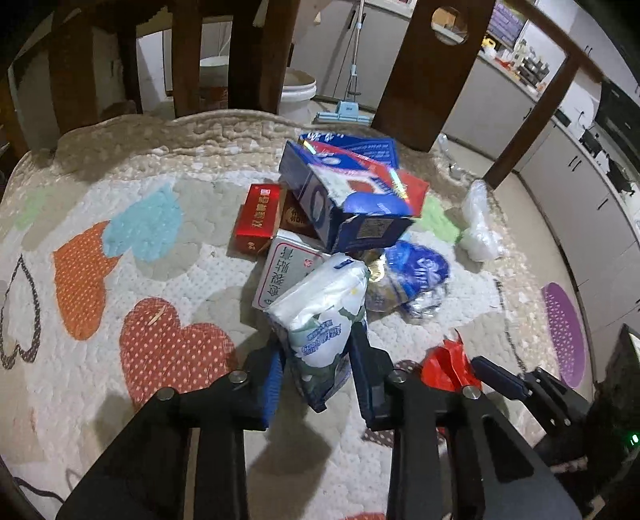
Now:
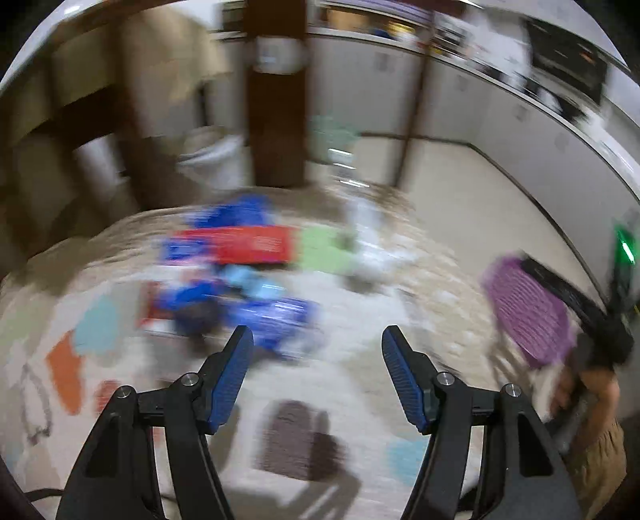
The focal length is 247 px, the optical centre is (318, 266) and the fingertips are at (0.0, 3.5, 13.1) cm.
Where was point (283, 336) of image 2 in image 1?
[425, 289]
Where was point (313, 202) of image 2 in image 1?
[428, 170]
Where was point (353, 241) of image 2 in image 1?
[462, 219]
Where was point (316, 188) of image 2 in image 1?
[431, 160]
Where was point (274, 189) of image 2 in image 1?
[400, 145]
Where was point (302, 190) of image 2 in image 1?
[421, 156]
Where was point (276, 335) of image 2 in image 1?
[423, 285]
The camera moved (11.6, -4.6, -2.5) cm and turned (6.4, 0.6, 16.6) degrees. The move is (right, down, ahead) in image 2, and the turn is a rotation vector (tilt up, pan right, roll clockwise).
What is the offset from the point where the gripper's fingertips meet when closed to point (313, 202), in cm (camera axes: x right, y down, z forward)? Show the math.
Same point in image 1: (428, 170)
Lens distortion: too large to triangulate
Depth by eye ≈ 34.9 cm
Right of the camera ≈ -0.7 cm
Down from the camera ≈ -9.3 cm
From the fingertips = (right, down, depth) - fingertips = (-0.7, -9.3, 34.9) - (0.0, 3.5, 13.1) = (-0.7, -12.8, 21.8) cm
Between the fingers? no
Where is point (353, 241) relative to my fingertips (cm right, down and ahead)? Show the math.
Same point in image 1: (462, 219)
Lens distortion: too large to triangulate
Depth by eye ≈ 28.2 cm
Right of the camera = (x - centre x) · depth / focal length = (353 - 318) · 28.2 / 247 = 4.0 cm
Down from the camera = (y - centre y) · depth / focal length = (241 - 266) · 28.2 / 247 = -2.9 cm
From the fingertips = (right, down, depth) - fingertips = (4.0, -2.9, 28.2) - (0.0, 3.5, 13.1) = (4.0, -6.4, 15.1) cm
Between the fingers? no
